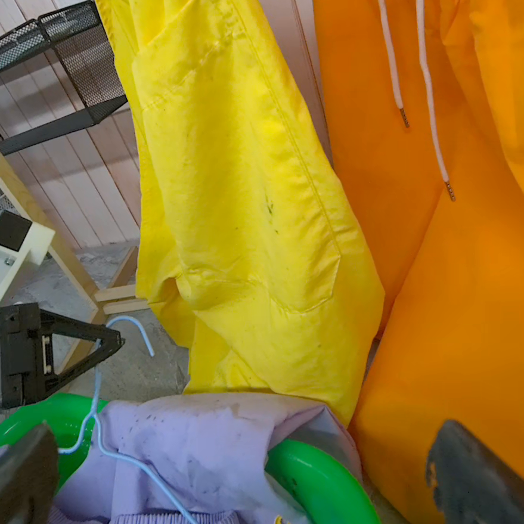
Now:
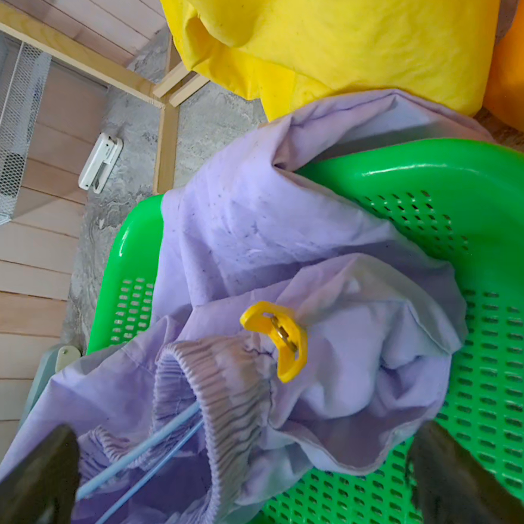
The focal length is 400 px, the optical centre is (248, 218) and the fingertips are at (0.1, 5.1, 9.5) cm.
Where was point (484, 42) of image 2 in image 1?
[354, 388]
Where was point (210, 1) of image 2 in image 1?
[202, 289]
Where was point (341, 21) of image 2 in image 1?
[282, 347]
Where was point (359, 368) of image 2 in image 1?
out of view
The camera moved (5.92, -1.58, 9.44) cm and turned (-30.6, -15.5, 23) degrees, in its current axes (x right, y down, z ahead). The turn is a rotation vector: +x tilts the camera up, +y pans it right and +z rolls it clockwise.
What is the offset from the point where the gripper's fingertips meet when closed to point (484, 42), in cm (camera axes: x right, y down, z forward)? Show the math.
Same point in image 1: (354, 388)
Lens distortion: small, but non-square pixels can throw off triangulation
Depth ≈ 18.9 cm
Right of the camera ≈ 11.2 cm
Down from the camera ≈ -7.8 cm
From the fingertips = (right, down, depth) − fingertips = (11.2, -7.8, 18.9) − (0.1, 5.1, 9.5) = (11.1, -12.9, 9.4) cm
Would the fingertips close on that exact spot? no
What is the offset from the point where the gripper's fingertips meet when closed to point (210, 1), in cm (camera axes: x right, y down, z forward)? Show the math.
Same point in image 1: (202, 289)
Lens distortion: small
Without the rotation = (202, 289) rotated by (30.6, 15.5, -23) degrees = (299, 63)
Parallax in x = 299 − 210 = 89 px
Pixels from centre = 299 − 248 = 51 px
Depth = (focal length × move right − pixels from centre × move ahead) ÷ parallax = (400 × 5.92 − 51 × 9.44) ÷ 89 = (2368 − 481.44) ÷ 89 = 1886.56 ÷ 89 = 21.2 cm
Right of the camera ≈ -2.0 cm
Down from the camera ≈ -10.7 cm
From the fingertips = (right, down, depth) − fingertips = (-2.0, -10.7, 21.2) − (0.1, 5.1, 9.5) = (-2.1, -15.8, 11.7) cm
Would the fingertips close on that exact spot? no
